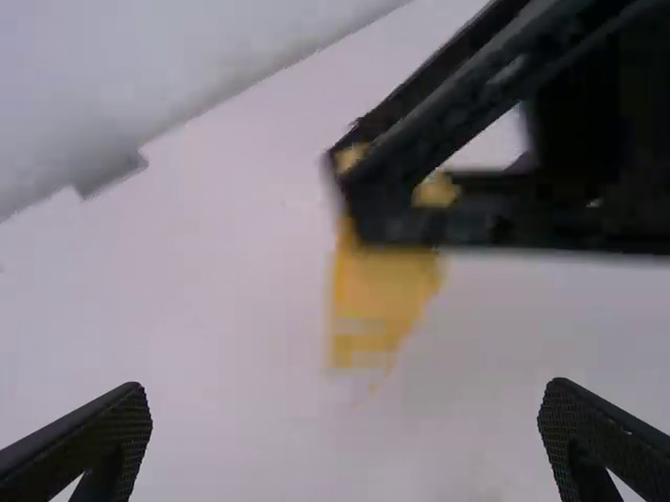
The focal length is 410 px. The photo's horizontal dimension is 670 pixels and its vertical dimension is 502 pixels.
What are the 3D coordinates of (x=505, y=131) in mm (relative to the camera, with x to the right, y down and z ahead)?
(159, -123, 402)

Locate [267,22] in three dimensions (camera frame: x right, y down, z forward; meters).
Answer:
(-0.084, -0.254, 0.443)

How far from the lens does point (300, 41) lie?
19.29 inches

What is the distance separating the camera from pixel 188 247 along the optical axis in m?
0.33

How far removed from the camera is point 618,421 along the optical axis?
7.0 centimetres

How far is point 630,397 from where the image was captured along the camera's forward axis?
0.848 feet

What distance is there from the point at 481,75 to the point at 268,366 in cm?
24.4

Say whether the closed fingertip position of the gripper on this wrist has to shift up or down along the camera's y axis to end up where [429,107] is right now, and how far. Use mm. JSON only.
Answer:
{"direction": "up", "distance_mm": 59}

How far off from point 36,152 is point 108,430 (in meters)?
0.38

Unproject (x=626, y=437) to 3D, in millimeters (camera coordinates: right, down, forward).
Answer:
(47, 30, 67)

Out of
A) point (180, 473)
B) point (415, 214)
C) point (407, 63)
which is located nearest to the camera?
point (415, 214)

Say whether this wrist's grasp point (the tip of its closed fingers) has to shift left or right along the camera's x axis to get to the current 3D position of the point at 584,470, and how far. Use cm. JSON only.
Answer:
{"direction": "right", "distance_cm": 4.8}

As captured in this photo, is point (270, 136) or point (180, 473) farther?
point (270, 136)

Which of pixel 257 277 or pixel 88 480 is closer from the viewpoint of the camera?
pixel 88 480

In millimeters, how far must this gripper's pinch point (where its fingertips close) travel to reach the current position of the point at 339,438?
171

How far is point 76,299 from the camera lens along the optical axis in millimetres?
305

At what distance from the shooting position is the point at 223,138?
1.333 ft

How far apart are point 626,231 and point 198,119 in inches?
16.90

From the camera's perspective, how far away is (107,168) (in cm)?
39.4

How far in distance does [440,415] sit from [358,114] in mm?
301

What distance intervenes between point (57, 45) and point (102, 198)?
0.12m

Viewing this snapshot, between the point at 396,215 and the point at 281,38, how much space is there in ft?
1.54

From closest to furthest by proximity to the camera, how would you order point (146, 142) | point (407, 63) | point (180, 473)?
point (180, 473)
point (146, 142)
point (407, 63)

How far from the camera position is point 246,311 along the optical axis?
0.975 ft

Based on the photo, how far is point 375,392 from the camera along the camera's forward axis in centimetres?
26.3

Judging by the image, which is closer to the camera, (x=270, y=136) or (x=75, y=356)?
(x=75, y=356)

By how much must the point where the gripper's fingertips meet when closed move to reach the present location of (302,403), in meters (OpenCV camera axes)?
(-0.027, 0.060, 0.165)
